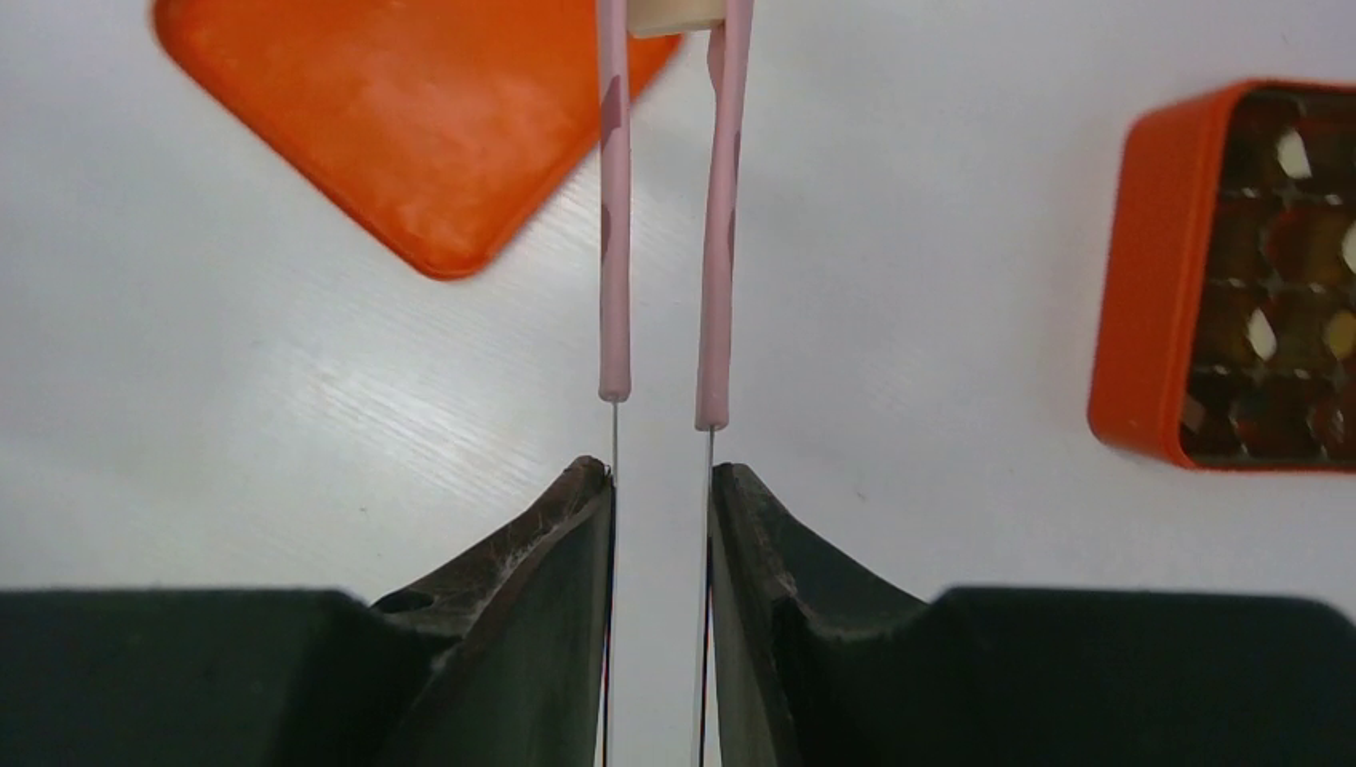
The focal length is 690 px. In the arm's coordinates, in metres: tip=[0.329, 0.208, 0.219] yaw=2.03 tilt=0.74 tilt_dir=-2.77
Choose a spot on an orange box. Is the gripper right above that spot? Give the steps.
Orange box: pixel (1227, 336)
Where the gripper would land: (633, 361)
Gap right in the image ≈ 0.287 m
Gap up in the image ≈ 0.016 m
Image right, in the arm's axes = (cos(yaw), sin(yaw)) = (cos(2.03), sin(2.03)) = (-0.443, 0.896)
Image up, in the arm's axes = (-sin(yaw), cos(yaw)) = (-0.896, -0.443)
Move = gap right × image right + gap up × image up = 0.287 × (-0.443, 0.896) + 0.016 × (-0.896, -0.443) = (-0.141, 0.250) m
Goal = tip + move = (0.329, 0.208) + (-0.141, 0.250) = (0.188, 0.458) m
Distance to move = √((-0.141)² + 0.250²) = 0.287 m
Lined up (within 0.02 m)? 0.287 ≥ 0.02, so no
